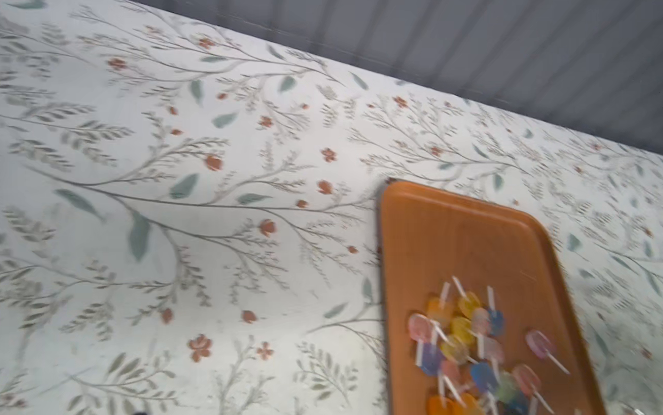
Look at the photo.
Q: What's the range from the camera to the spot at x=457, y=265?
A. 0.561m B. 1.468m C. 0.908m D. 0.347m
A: D. 0.347m
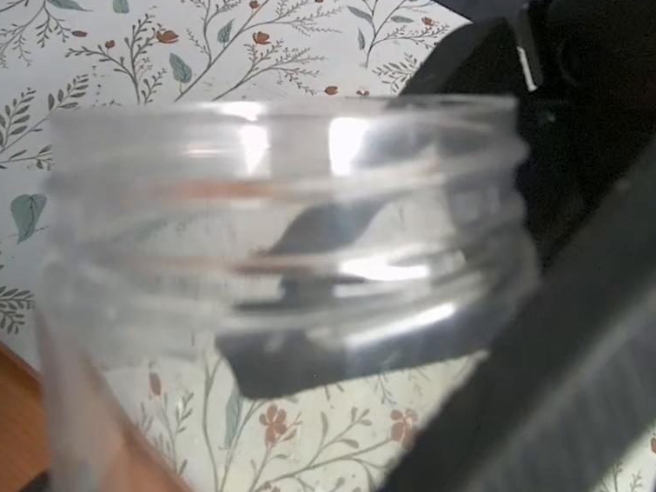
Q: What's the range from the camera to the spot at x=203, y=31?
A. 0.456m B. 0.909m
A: A. 0.456m
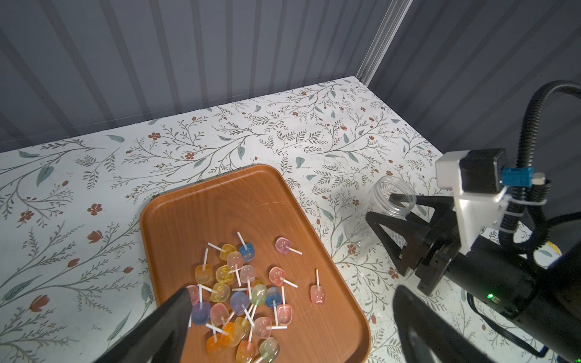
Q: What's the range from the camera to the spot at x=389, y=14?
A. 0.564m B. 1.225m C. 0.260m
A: A. 0.564m
